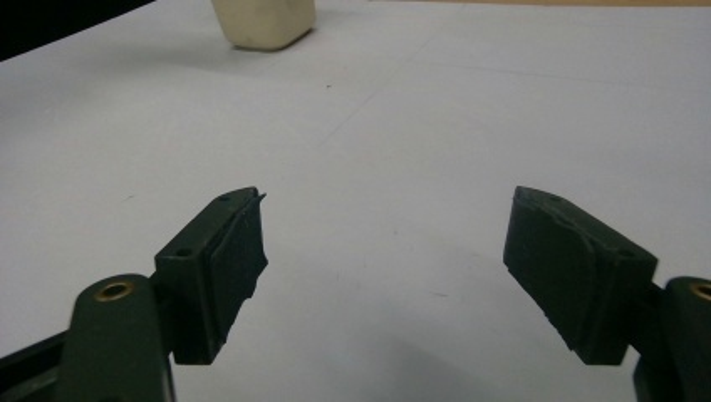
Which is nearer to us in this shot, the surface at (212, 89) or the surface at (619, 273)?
It looks like the surface at (619, 273) is nearer.
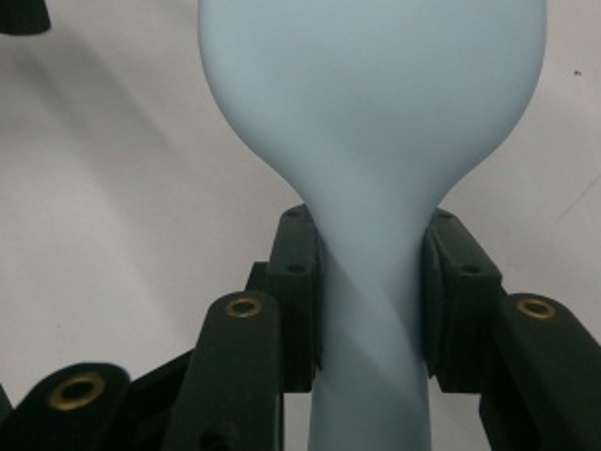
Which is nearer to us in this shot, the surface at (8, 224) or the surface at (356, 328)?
It looks like the surface at (356, 328) is nearer.
